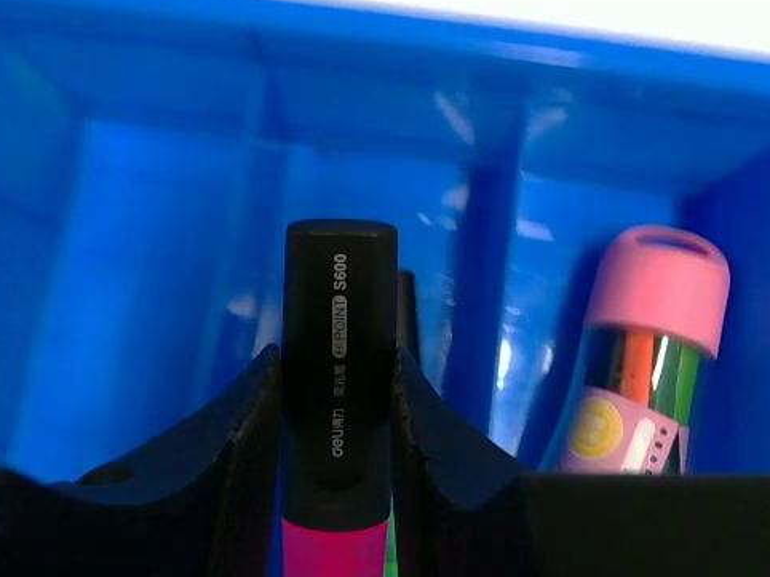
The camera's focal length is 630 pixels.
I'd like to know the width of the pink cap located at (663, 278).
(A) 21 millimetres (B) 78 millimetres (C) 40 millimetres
(C) 40 millimetres
